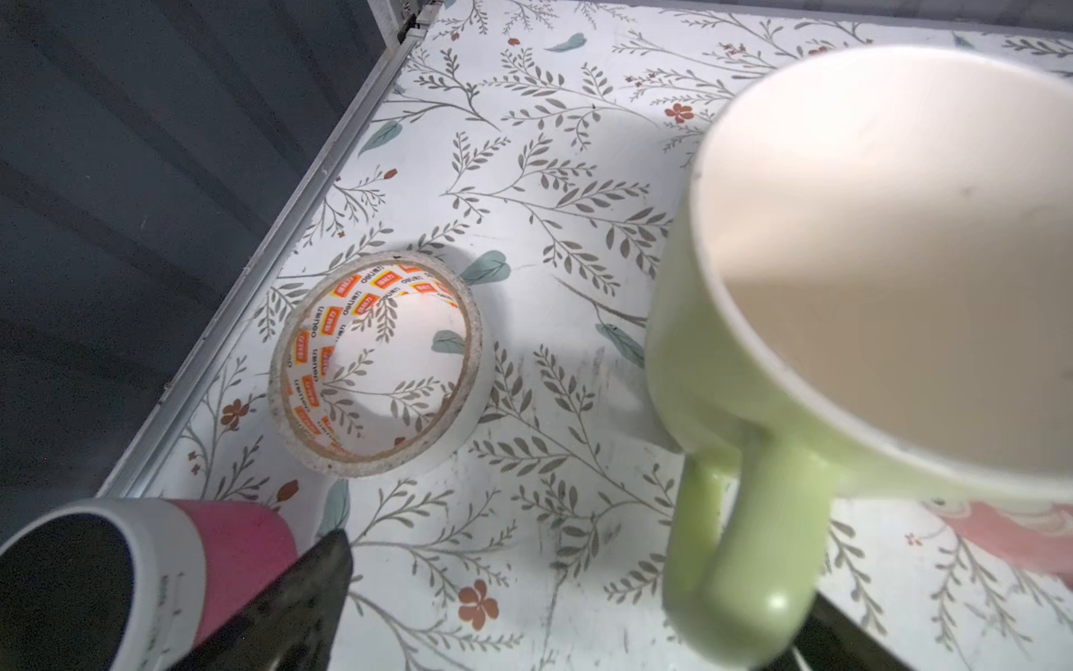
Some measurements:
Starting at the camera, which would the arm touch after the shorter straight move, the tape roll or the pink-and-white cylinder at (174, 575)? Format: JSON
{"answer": "the pink-and-white cylinder"}
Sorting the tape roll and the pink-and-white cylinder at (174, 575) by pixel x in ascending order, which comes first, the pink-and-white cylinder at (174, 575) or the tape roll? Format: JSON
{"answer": "the pink-and-white cylinder"}
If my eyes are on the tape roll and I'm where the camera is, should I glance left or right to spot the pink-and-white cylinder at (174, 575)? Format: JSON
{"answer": "left"}
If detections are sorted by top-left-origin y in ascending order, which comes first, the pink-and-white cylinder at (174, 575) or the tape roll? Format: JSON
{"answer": "the tape roll"}
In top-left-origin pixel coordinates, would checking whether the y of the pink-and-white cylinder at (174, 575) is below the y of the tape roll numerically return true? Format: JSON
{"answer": "no"}
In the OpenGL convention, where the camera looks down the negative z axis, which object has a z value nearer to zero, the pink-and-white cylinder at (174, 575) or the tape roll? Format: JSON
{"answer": "the pink-and-white cylinder"}
